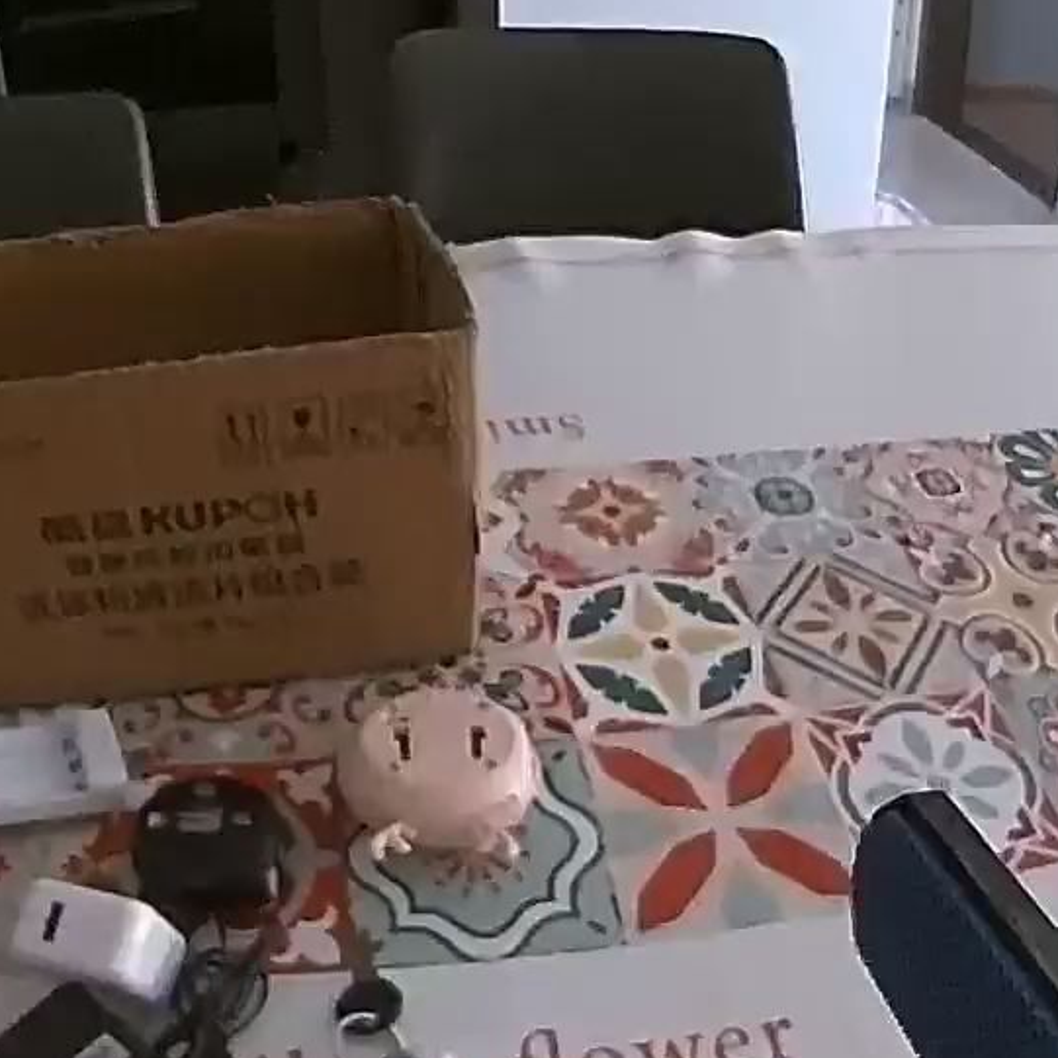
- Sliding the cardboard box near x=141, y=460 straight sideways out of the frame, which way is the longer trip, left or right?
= right
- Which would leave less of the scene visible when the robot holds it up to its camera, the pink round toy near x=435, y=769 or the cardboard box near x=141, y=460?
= the cardboard box
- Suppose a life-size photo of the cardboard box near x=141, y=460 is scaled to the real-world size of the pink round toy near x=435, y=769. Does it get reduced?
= yes
